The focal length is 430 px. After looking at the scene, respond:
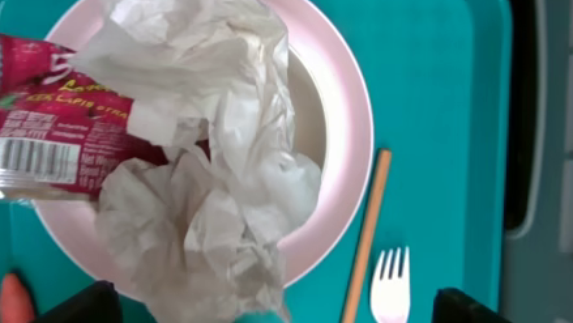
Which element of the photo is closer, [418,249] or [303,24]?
[303,24]

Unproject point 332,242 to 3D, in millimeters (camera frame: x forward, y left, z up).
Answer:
(230, -25, -43)

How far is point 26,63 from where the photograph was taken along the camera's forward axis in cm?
14.8

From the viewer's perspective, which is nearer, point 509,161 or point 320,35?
point 320,35

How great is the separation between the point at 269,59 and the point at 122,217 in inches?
3.59

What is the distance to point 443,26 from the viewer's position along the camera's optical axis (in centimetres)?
24.4

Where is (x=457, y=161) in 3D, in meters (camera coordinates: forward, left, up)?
(0.257, -0.103, 0.000)

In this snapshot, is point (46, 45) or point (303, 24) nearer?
point (46, 45)

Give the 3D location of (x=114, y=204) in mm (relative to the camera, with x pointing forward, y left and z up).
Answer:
(179, 73, -18)

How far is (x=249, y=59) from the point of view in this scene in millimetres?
167

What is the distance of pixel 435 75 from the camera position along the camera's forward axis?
0.248 m

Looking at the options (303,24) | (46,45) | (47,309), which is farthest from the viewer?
(47,309)

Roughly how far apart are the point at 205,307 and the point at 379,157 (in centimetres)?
13.2

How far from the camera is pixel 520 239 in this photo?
0.246 m

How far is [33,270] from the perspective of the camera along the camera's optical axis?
0.774ft

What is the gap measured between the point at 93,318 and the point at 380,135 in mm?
196

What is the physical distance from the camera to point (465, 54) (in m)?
0.248

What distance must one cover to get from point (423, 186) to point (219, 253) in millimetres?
147

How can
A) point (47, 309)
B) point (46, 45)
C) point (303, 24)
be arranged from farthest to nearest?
point (47, 309)
point (303, 24)
point (46, 45)

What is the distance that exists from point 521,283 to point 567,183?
6.8 cm

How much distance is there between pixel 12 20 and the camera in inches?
8.57

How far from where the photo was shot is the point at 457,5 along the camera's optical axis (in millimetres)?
244

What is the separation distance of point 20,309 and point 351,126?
0.206 meters
